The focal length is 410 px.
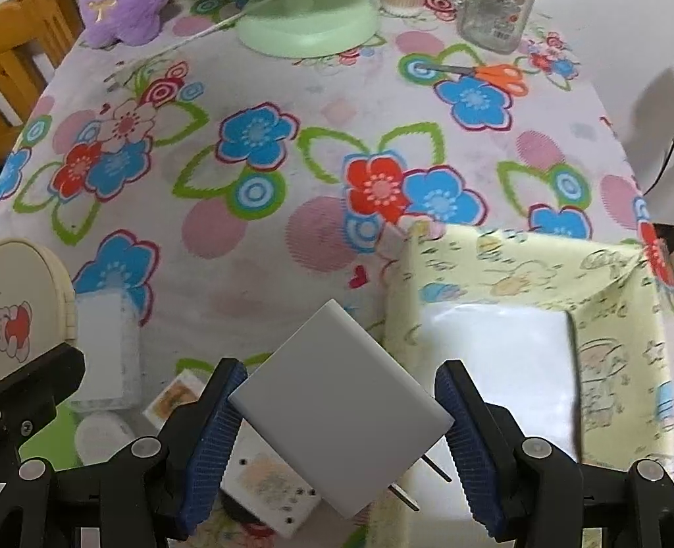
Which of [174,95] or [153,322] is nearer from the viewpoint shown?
[153,322]

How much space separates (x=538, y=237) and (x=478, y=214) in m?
0.124

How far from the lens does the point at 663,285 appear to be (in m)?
0.291

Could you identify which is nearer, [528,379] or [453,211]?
[528,379]

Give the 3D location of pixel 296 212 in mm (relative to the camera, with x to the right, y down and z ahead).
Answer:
(-32, -49, 318)

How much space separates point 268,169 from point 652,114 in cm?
82.8

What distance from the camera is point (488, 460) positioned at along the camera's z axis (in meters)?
0.072

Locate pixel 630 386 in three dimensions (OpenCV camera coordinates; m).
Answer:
(0.173, 0.067, 0.187)

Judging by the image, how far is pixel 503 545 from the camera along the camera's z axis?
21.0 cm

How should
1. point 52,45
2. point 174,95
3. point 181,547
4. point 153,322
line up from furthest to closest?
point 52,45 → point 174,95 → point 153,322 → point 181,547

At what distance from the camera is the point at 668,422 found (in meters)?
0.154

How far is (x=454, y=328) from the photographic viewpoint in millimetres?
267

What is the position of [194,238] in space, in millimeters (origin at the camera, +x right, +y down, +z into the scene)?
(-114, -28, 309)

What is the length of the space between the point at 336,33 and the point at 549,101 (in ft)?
0.820

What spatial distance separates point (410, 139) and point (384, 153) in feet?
0.100

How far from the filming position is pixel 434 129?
35.4cm

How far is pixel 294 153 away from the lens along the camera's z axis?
341mm

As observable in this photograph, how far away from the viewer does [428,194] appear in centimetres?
32.5

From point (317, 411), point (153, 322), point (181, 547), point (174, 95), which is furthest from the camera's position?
point (174, 95)

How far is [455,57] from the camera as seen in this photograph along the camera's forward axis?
403mm

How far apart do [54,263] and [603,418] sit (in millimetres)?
301

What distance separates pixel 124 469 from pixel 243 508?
0.201 m

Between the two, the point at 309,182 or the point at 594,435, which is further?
the point at 309,182
